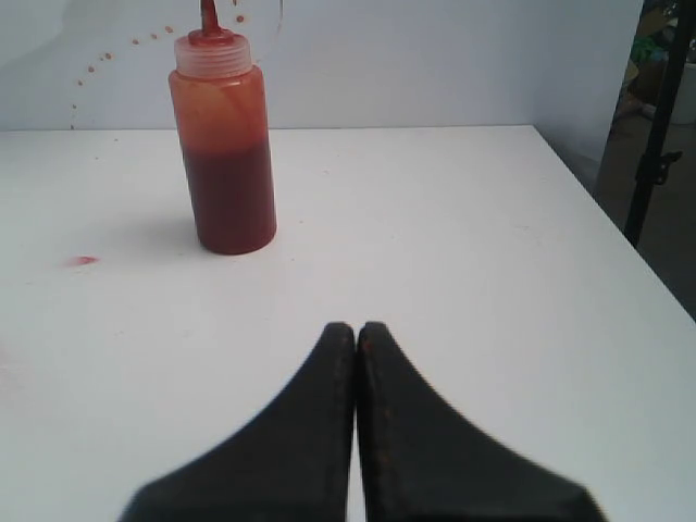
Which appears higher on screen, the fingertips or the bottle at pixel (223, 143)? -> the bottle at pixel (223, 143)
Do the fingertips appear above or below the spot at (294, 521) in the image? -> above
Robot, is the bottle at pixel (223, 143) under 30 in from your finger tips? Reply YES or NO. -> YES
